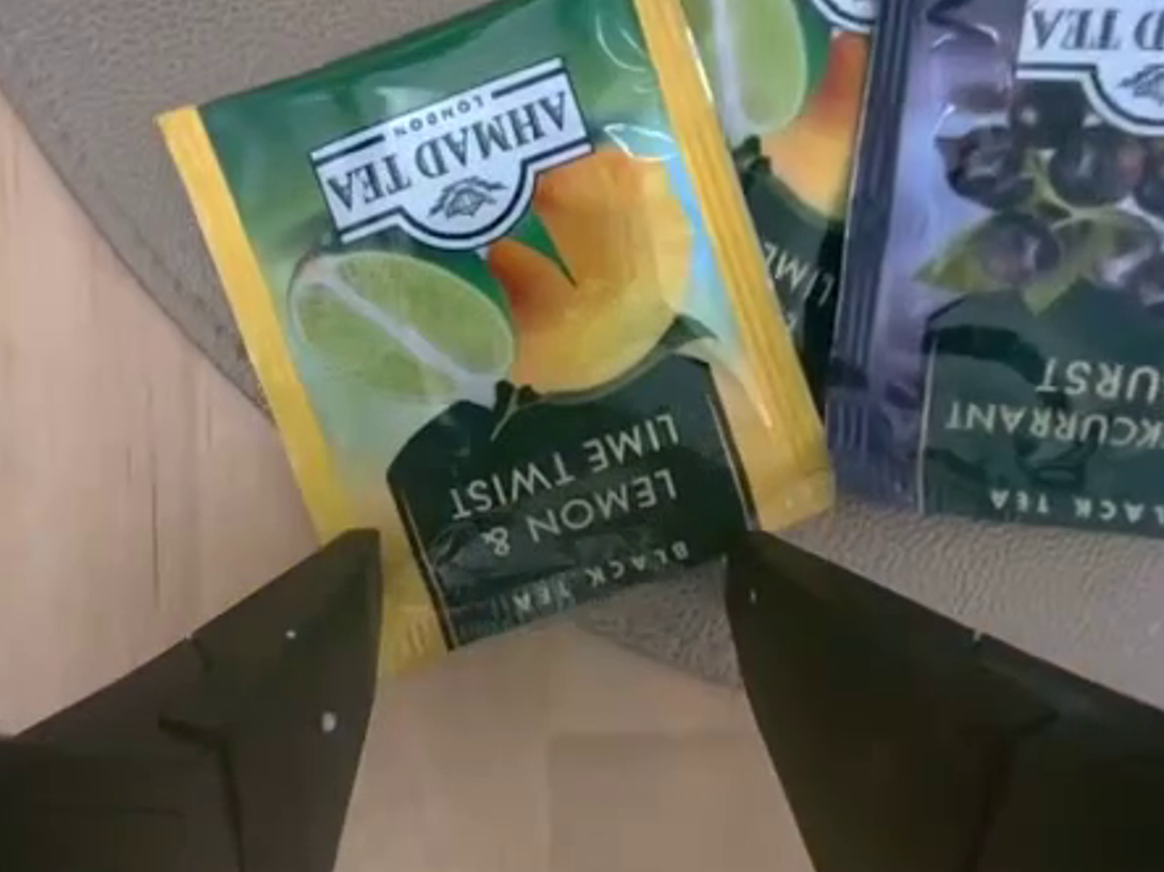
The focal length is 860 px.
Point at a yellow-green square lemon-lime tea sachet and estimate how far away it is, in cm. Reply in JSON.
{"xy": [466, 193], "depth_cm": 10.5}
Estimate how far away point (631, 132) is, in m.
0.105
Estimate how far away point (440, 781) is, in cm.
11.2
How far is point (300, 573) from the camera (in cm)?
8.8
